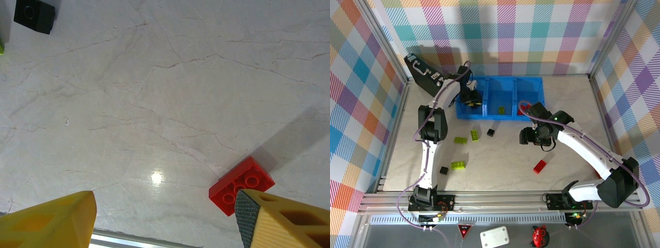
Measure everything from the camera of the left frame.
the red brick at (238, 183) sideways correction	right 3 inches
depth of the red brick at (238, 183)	9 inches
